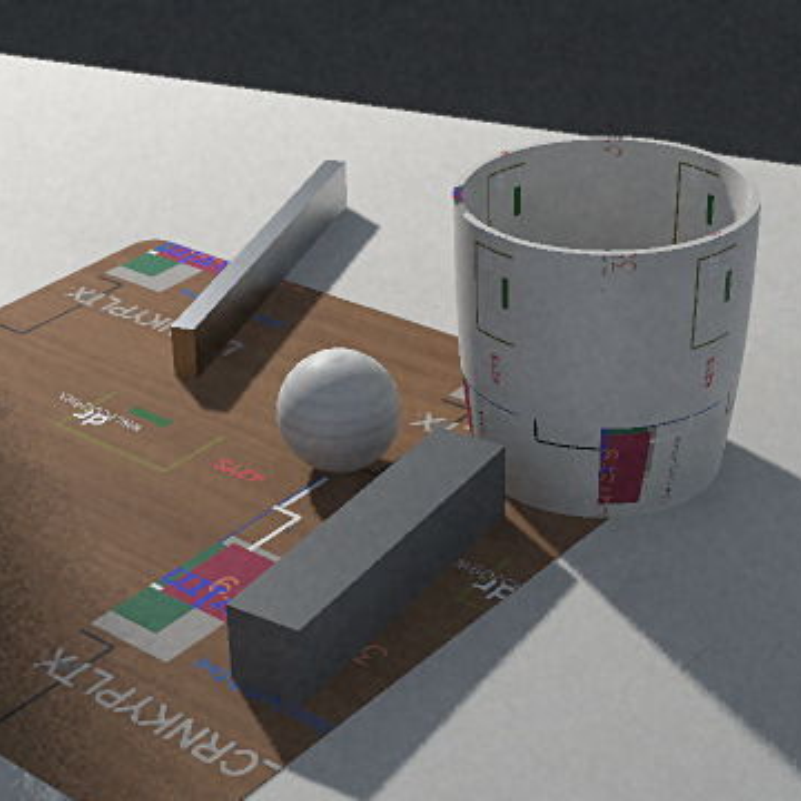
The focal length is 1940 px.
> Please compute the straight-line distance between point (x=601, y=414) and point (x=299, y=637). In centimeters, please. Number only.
12.4
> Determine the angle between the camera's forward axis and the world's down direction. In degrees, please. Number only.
61
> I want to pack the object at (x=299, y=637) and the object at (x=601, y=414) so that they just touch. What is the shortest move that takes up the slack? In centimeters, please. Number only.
0.6
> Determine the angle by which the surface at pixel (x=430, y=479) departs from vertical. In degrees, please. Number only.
90
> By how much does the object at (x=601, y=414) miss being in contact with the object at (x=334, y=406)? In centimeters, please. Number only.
2.0
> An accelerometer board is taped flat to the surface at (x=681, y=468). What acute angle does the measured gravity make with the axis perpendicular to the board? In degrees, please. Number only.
82
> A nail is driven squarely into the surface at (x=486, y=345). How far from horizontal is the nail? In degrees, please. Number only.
3
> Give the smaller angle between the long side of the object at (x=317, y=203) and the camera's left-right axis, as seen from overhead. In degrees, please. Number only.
72
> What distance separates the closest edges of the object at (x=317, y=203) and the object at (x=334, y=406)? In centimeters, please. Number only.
6.0
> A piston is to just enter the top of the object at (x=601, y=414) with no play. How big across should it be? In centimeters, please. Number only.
8.6
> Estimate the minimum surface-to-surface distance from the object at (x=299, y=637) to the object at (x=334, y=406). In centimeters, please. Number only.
1.7
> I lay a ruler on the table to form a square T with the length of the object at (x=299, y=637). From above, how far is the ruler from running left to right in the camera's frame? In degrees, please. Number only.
32
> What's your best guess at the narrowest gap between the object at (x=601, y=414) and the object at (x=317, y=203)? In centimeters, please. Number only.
10.4
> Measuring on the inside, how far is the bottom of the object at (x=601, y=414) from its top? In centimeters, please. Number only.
8.9
